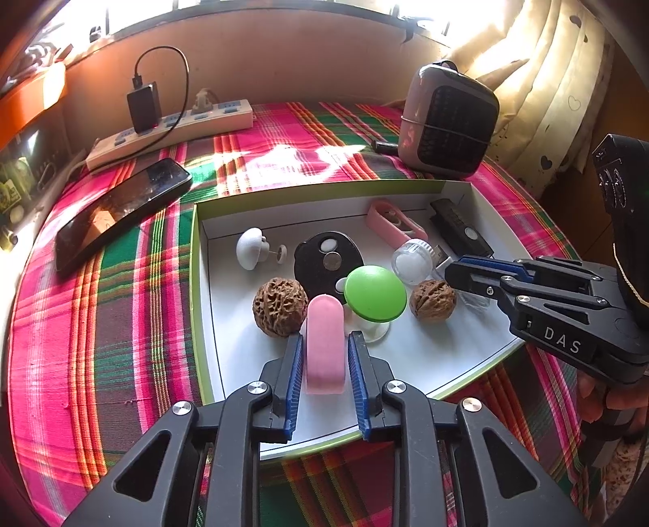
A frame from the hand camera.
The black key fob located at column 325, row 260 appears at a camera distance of 143mm.
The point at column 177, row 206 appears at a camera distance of 185mm.
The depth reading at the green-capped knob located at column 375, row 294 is 121mm.
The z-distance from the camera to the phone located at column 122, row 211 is 162mm.
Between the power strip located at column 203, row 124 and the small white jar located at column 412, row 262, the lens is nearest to the small white jar.
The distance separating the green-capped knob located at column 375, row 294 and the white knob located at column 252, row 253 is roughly 73mm.
